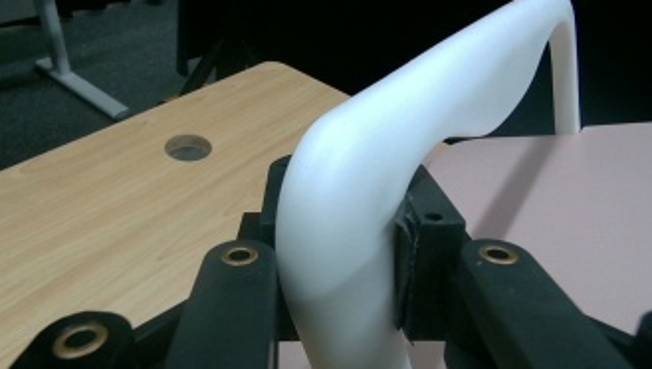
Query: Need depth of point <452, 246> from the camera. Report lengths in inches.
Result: Somewhere near 3.2 inches.
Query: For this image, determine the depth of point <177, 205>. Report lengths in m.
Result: That's 0.401 meters.
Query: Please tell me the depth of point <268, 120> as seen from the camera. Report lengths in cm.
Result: Close to 54.0 centimeters.
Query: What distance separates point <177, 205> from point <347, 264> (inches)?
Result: approx 13.8 inches
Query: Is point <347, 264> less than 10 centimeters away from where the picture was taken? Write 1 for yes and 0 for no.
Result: 1
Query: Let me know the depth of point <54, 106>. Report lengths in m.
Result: It's roughly 1.566 meters from the lens.
